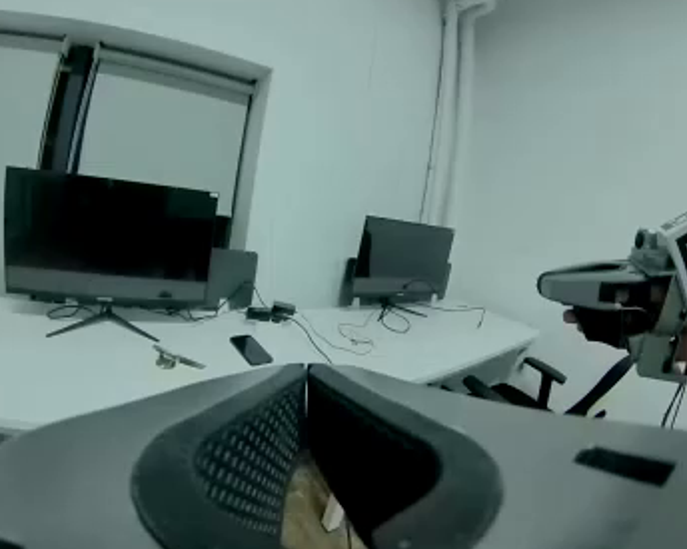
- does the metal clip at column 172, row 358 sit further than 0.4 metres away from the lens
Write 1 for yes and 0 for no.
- 1
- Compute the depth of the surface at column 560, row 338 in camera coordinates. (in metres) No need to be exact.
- It's 1.50 metres away.
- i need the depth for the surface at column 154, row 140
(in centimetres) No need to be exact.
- About 101 centimetres from the camera.
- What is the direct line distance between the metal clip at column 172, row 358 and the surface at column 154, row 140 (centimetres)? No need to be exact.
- It's about 88 centimetres.
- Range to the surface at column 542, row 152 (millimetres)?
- Its depth is about 1504 millimetres.
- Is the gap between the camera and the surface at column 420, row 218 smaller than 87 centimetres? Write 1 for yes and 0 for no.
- 0
